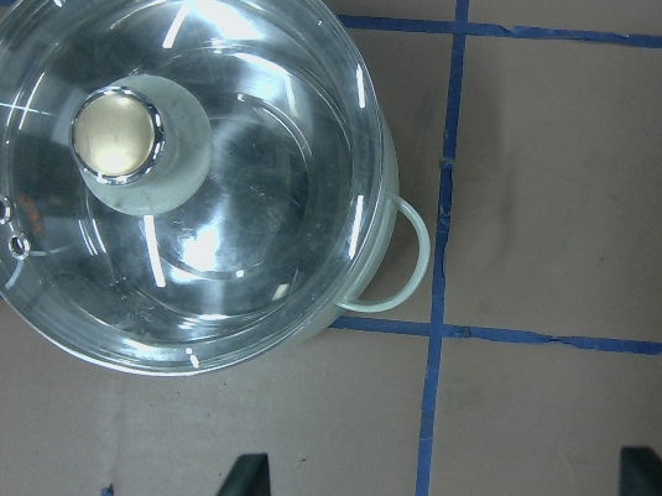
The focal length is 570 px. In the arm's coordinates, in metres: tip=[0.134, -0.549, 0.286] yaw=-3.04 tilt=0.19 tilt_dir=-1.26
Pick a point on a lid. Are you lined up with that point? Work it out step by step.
Lid: pixel (191, 150)
Spot straight below the gripper: (430, 362)
Gap right in the picture ≈ -0.117 m
Gap up in the picture ≈ 0.122 m
Picture right, in the arm's axes = (cos(yaw), sin(yaw)) = (cos(-3.04), sin(-3.04)) = (-0.995, -0.101)
Picture up, in the arm's axes = (-sin(yaw), cos(yaw)) = (0.101, -0.995)
Move = gap right × picture right + gap up × picture up = -0.117 × (-0.995, -0.101) + 0.122 × (0.101, -0.995) = (0.129, -0.110) m
Goal = tip + move = (0.134, -0.549) + (0.129, -0.110) = (0.263, -0.659) m
Length of the move = √(0.129² + (-0.110)²) = 0.170 m
Lined up (within 0.02 m)? 0.170 ≥ 0.02, so no
